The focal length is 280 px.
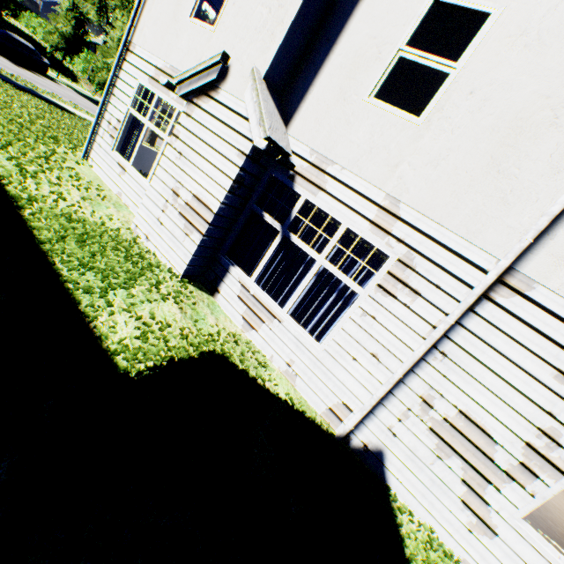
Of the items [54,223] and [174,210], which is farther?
[174,210]

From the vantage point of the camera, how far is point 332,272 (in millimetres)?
4727

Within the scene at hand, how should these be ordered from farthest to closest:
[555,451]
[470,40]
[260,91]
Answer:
[470,40] → [260,91] → [555,451]

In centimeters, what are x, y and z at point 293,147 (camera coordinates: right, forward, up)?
(21, 505, 241)

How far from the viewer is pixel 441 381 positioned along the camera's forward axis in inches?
154

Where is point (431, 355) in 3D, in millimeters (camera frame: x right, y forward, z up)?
(2102, 3969, -1036)

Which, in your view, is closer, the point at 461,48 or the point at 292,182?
the point at 292,182

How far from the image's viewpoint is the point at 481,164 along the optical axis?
12.1 ft

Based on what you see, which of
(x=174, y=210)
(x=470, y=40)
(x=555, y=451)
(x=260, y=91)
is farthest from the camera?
(x=470, y=40)

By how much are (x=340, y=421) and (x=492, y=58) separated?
218 inches

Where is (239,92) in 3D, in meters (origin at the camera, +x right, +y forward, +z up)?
(-0.74, 4.91, 3.29)

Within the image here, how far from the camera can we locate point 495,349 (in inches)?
142

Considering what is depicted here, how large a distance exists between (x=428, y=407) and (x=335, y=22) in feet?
20.5

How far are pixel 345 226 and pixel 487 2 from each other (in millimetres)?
3323

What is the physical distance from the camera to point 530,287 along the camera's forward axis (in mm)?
3453

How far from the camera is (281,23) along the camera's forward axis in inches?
177

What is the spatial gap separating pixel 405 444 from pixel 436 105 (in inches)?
192

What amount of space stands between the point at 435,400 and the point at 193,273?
187 inches

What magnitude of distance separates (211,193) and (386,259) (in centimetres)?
330

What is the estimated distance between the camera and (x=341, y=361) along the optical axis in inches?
181

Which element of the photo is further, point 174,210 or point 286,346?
point 174,210

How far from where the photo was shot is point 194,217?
5422 mm

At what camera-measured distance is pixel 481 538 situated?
145 inches
